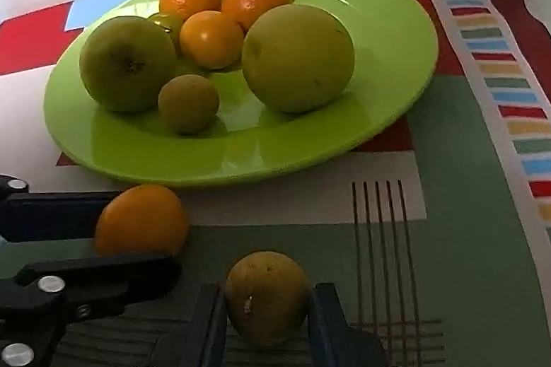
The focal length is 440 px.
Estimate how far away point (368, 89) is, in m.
0.192
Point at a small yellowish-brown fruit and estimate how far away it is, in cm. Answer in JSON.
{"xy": [267, 296], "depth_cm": 11.7}
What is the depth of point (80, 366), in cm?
13.6
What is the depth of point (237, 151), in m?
0.177
